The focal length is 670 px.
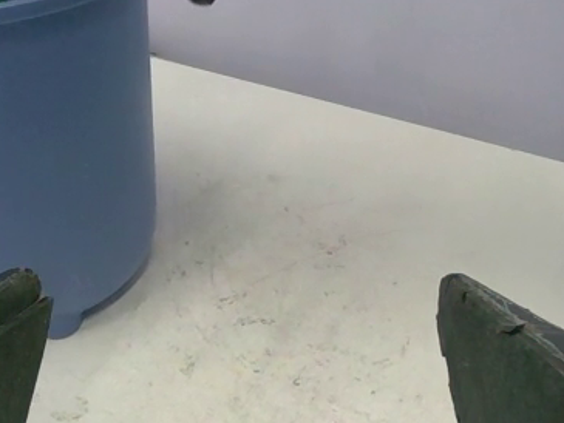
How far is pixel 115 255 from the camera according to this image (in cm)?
50.6

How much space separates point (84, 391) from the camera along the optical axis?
0.482 meters

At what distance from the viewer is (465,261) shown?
0.603 m

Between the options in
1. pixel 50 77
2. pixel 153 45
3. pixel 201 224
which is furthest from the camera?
pixel 153 45

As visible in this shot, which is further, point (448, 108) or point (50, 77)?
point (448, 108)

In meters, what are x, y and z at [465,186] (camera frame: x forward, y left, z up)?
(0.697, -0.189, 0.026)

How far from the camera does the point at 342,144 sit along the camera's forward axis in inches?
29.93

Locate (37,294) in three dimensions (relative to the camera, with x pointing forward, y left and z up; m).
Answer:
(0.144, 0.053, -0.018)

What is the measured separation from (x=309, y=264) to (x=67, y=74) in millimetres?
286

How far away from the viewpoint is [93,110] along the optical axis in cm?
41.8

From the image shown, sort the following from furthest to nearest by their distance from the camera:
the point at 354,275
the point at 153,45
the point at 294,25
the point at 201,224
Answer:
the point at 153,45 → the point at 294,25 → the point at 201,224 → the point at 354,275

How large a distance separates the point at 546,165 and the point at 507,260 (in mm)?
178

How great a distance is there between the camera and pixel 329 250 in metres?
0.612

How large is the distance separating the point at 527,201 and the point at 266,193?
0.263 m

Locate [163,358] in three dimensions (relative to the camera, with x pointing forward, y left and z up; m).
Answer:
(0.506, 0.091, -0.112)

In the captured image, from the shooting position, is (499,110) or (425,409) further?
(499,110)

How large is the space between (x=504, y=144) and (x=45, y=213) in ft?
1.863

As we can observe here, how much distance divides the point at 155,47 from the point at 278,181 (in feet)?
1.351

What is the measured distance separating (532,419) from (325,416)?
388mm

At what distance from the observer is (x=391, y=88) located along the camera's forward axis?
2.758 feet

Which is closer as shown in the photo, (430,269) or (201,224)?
(430,269)

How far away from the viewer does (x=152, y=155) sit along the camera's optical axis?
0.519 meters

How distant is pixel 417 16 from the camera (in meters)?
0.774
